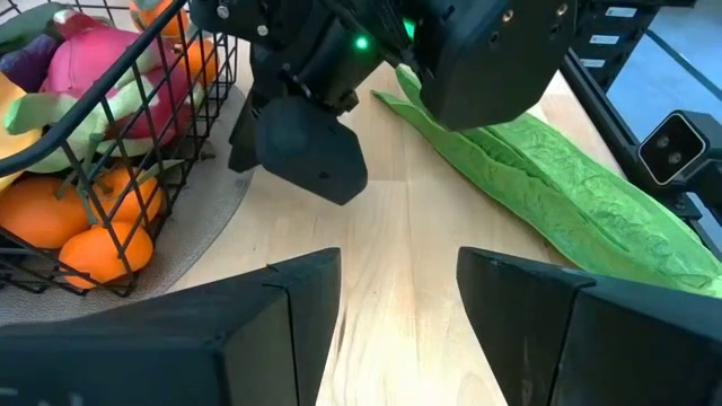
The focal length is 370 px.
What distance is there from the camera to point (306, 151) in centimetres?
18.7

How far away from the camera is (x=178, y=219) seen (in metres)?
0.267

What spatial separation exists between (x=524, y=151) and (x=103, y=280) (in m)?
0.277

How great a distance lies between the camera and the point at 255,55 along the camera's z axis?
0.689 ft

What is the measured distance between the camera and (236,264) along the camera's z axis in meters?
0.245

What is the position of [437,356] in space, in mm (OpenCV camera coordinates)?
(42, 87, 210)

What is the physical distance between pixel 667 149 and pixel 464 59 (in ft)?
0.885

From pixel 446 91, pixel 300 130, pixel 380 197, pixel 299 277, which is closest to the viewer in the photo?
pixel 299 277

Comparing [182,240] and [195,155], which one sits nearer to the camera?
[182,240]

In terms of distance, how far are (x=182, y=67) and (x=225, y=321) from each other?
25.5 cm

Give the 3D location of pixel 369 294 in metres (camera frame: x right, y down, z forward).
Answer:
(0.003, 0.057, 0.235)

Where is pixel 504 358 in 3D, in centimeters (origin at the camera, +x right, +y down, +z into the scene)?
(3.2, 3.5, 8.3)

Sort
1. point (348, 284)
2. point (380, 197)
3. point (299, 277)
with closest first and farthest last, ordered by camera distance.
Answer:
point (299, 277) < point (348, 284) < point (380, 197)

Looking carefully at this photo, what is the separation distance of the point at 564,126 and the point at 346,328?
1.027 ft

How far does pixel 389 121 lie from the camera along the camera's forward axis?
36.7 cm

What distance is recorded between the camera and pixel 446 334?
22.0 cm

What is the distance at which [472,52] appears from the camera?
147 millimetres

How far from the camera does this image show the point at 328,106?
0.741 ft

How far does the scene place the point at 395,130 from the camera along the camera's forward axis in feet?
1.172

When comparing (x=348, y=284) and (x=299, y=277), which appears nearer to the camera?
(x=299, y=277)

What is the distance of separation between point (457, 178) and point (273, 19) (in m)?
0.194

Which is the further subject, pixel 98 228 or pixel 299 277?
pixel 98 228

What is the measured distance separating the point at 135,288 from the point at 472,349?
8.22 inches
